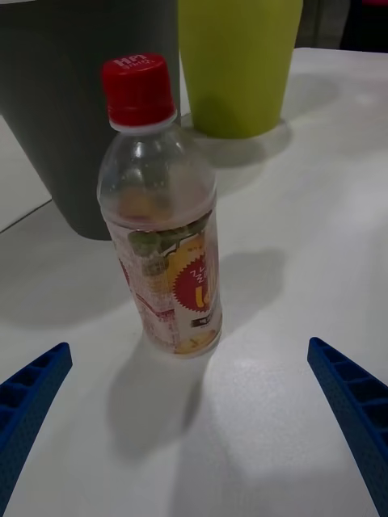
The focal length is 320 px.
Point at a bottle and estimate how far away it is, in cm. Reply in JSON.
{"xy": [158, 202], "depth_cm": 15.6}
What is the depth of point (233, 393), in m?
0.243
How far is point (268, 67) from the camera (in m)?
0.449
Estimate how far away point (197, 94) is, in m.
0.492
